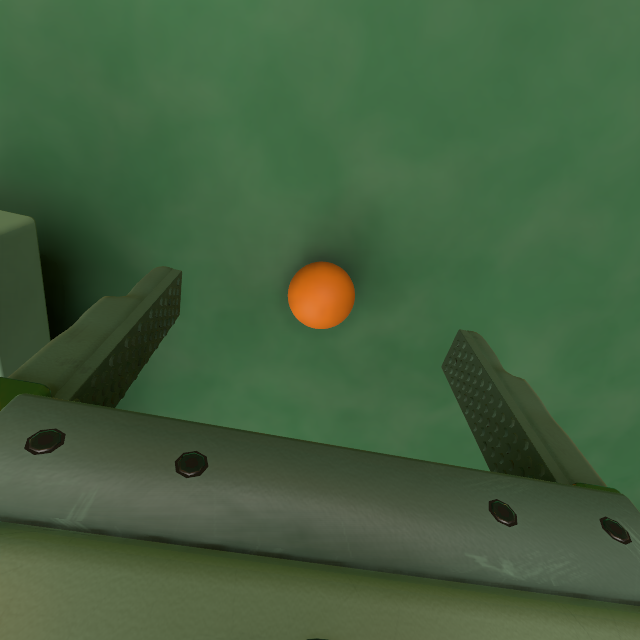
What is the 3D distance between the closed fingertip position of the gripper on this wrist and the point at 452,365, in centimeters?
5.6

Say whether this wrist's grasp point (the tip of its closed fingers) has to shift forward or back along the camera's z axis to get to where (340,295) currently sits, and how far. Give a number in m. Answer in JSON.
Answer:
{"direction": "forward", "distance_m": 0.023}

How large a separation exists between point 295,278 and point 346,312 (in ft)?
0.10

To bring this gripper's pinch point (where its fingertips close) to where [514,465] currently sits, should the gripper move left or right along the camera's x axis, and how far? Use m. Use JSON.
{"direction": "right", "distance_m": 0.054}

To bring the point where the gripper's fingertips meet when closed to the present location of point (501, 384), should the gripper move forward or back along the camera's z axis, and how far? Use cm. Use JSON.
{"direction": "back", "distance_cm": 3.0}

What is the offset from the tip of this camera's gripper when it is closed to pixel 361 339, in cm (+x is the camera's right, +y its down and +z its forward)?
(2.4, 1.1, 6.9)

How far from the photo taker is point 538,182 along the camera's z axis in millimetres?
180

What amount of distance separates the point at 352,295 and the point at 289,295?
31 mm

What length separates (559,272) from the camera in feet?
0.66

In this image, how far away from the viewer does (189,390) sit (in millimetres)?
240

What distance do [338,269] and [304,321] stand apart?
0.03m

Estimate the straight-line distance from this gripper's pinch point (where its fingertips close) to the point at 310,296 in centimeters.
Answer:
2.5

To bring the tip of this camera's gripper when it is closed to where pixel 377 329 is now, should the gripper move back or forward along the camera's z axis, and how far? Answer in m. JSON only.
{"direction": "forward", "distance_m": 0.066}

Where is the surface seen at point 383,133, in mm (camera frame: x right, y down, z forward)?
(29, -84, 169)

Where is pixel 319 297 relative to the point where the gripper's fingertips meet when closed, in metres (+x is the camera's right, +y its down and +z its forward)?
(0.000, -0.011, 0.021)

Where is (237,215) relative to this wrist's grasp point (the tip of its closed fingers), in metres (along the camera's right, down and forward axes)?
(-0.041, -0.052, 0.034)

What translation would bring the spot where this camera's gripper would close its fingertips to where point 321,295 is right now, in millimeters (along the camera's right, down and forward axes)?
(0, -12, 21)

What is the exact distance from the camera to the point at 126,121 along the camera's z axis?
0.547 ft

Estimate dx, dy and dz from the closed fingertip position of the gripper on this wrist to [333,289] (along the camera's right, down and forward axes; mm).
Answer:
(6, -15, 22)

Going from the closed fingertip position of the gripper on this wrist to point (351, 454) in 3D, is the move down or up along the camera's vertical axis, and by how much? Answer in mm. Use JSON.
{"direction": "down", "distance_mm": 23}
